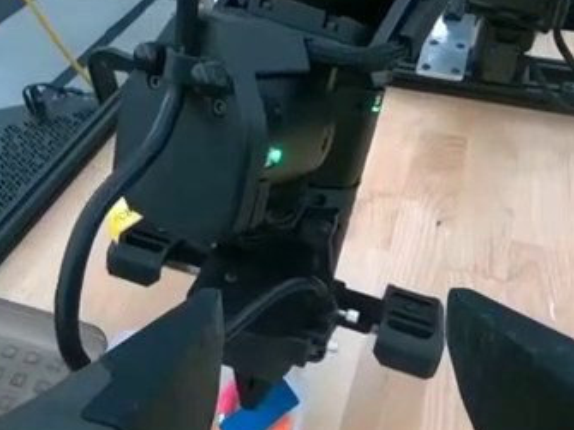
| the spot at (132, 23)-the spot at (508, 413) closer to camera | spot at (508, 413) |
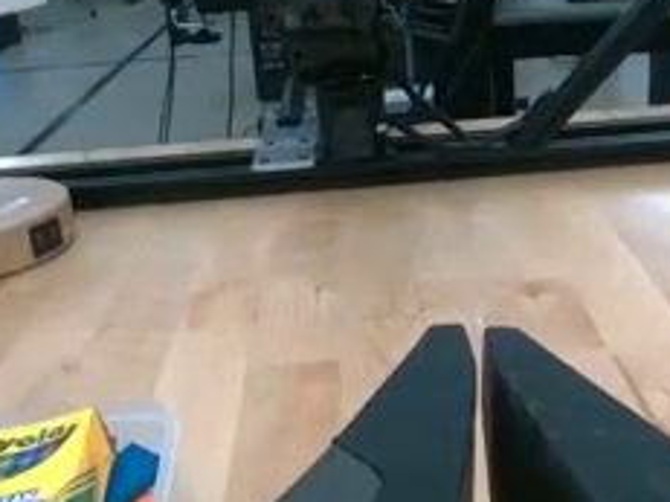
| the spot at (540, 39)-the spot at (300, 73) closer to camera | spot at (300, 73) |
